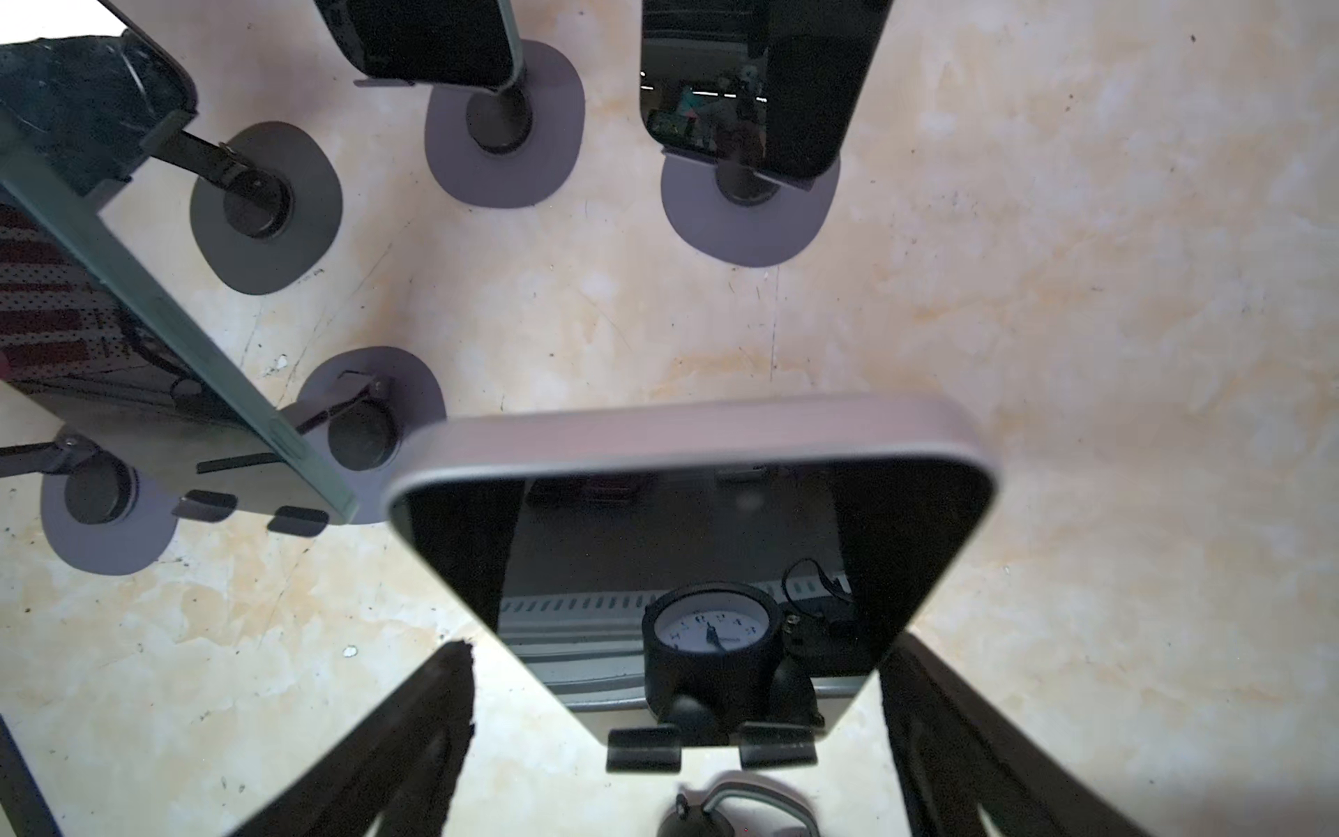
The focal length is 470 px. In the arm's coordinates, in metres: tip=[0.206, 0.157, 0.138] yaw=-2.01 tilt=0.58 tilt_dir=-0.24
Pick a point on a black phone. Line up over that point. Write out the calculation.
Black phone: pixel (755, 71)
Where the gripper would land: (706, 551)
Offset right in the image ≈ 0.020 m
Offset up in the image ≈ 0.154 m
Image right, in the arm's axes = (cos(yaw), sin(yaw)) = (cos(-2.01), sin(-2.01)) = (-0.425, -0.905)
Image up, in the arm's axes = (-sin(yaw), cos(yaw)) = (0.905, -0.425)
Move = offset right × image right + offset up × image up = 0.020 × (-0.425, -0.905) + 0.154 × (0.905, -0.425) = (0.131, -0.084) m
Goal = tip + move = (0.206, 0.157) + (0.131, -0.084) = (0.337, 0.073) m
Distance to move = √(0.131² + (-0.084)²) = 0.156 m
Already lined up (within 0.02 m)? 0.156 ≥ 0.02, so no
